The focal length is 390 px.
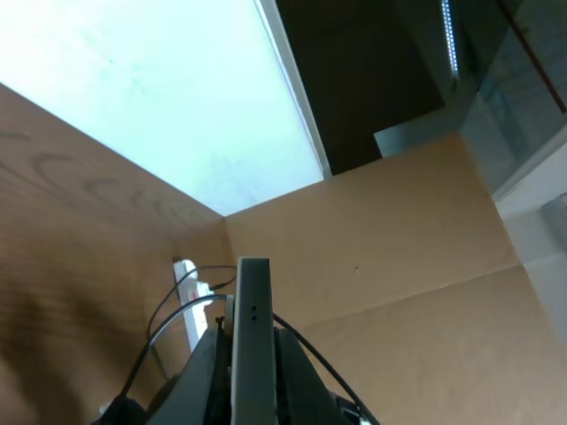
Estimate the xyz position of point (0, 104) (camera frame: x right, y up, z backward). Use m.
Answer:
(-0.377, 0.144, -0.485)

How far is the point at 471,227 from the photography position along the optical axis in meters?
1.081

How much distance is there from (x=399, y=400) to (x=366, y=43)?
0.883m

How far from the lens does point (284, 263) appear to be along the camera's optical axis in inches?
46.76

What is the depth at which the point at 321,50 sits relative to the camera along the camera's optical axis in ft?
2.565

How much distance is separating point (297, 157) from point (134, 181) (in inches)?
16.53

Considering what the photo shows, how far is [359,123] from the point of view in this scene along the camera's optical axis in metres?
1.144

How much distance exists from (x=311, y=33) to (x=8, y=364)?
2.261 feet

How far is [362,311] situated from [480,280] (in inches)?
12.59

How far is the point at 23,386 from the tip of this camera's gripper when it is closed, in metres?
0.425

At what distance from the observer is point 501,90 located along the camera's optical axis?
305.5 cm

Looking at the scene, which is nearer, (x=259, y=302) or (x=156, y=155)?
(x=259, y=302)

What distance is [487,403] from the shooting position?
38.38 inches

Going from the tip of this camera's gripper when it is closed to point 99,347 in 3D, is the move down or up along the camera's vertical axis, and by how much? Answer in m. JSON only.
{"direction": "down", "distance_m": 0.155}

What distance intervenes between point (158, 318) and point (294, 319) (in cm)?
52.1

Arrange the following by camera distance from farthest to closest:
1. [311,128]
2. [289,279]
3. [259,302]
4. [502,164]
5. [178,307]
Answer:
[502,164] > [289,279] > [311,128] > [178,307] > [259,302]

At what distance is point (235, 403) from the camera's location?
6.7 centimetres

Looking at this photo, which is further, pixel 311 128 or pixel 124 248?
pixel 311 128

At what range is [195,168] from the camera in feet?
2.983

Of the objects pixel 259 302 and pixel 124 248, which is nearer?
pixel 259 302

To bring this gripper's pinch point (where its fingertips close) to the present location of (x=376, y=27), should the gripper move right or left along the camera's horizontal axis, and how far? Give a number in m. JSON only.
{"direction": "right", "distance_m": 0.194}

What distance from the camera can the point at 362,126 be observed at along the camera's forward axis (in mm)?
1166

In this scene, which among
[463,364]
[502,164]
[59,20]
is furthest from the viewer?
[502,164]

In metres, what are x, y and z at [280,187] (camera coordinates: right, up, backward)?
(-0.011, 0.078, -1.185)

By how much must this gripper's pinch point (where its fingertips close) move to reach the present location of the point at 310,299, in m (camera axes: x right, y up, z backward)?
(0.083, -0.222, -1.045)

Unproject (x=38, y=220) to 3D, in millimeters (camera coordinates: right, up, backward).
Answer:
(-323, -10, -484)

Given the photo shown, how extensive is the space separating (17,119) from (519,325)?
1.157m
